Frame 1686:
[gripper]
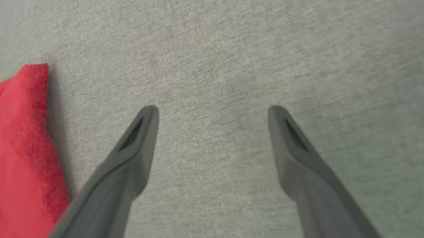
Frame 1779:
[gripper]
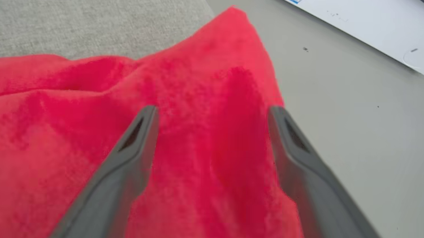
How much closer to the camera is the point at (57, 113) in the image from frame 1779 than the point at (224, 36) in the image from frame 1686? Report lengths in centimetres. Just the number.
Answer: 2
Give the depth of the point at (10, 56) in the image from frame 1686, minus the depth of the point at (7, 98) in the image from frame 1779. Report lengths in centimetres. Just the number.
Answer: 13
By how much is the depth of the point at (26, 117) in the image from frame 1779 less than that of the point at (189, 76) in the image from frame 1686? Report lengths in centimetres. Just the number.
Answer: 4
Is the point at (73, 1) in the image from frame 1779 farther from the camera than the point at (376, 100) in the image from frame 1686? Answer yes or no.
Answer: Yes.
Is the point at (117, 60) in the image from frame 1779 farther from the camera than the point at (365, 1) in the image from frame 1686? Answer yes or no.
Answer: Yes.
